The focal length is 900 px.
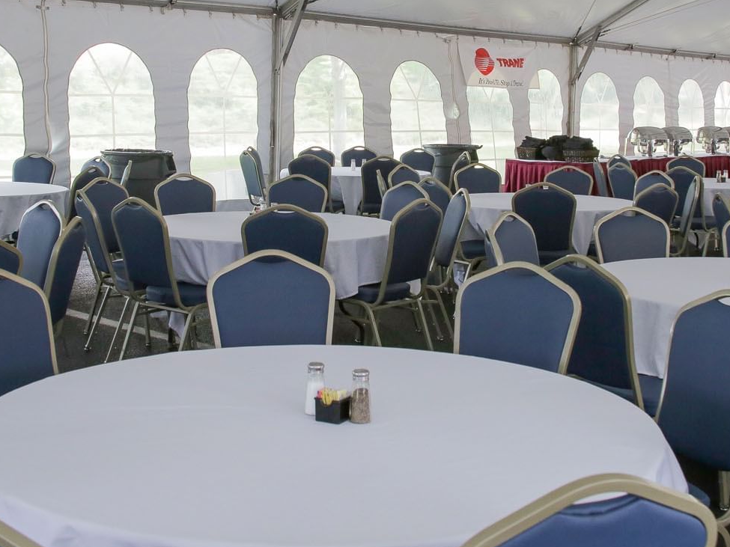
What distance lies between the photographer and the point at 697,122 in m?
19.1

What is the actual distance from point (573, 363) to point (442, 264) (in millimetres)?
2667

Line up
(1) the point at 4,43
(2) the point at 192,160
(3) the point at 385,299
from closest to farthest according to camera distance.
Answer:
(3) the point at 385,299, (1) the point at 4,43, (2) the point at 192,160

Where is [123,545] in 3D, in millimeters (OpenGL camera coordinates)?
(-422, -476, -1613)

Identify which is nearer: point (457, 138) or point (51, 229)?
point (51, 229)

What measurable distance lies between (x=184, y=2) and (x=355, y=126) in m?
3.06

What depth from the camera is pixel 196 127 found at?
11416mm

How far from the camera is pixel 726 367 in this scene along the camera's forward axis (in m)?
2.57

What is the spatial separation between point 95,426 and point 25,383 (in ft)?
3.12

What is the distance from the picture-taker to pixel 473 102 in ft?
46.7

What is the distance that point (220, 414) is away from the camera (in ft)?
7.30

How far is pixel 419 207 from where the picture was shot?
16.6ft

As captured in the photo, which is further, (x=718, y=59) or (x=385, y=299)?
(x=718, y=59)

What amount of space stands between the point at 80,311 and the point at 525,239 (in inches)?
154

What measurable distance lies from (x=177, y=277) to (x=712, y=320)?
3.34m

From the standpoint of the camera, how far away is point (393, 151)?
13.3m

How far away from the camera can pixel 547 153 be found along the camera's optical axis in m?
10.8

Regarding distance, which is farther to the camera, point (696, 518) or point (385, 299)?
point (385, 299)

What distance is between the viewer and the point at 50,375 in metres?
3.05

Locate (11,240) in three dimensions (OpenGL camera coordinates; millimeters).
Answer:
(-3125, 296, -8111)

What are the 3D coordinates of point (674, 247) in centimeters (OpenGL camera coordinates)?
(344, 29, -977)

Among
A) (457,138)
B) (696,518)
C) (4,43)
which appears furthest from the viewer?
(457,138)

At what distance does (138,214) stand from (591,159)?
7.11m
